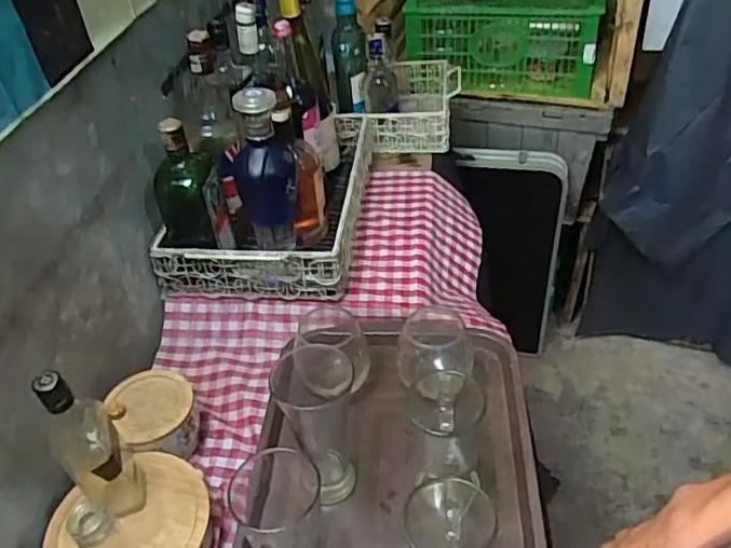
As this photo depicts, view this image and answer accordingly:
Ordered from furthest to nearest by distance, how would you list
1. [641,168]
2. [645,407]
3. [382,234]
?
[645,407]
[641,168]
[382,234]

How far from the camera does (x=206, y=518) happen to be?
1.980 ft

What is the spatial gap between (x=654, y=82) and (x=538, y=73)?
0.797ft

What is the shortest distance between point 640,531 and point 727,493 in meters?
0.08

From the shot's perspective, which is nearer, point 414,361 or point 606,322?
point 414,361

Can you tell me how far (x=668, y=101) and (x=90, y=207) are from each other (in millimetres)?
1080

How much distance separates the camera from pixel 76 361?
2.194 ft

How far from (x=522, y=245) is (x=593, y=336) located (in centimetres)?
38.4

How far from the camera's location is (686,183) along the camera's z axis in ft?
4.29

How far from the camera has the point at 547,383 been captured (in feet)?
5.31

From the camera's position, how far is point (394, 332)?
0.82m

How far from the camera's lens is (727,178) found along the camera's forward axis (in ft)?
4.20

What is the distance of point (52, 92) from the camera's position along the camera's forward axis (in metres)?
0.62

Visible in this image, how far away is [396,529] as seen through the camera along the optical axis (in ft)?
2.04

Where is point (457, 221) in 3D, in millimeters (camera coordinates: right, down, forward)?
(150, -86, 1021)

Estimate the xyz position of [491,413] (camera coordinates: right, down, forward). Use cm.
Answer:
(14.5, 16.0, 71.5)

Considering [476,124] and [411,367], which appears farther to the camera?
[476,124]

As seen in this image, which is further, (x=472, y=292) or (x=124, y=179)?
(x=472, y=292)

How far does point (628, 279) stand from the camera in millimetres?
1595

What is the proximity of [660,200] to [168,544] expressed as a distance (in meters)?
1.17

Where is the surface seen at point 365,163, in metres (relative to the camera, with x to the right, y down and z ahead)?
(0.000, -0.186, 1.049)

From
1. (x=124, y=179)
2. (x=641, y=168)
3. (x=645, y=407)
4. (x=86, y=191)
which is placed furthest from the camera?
(x=645, y=407)

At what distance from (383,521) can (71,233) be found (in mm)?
449
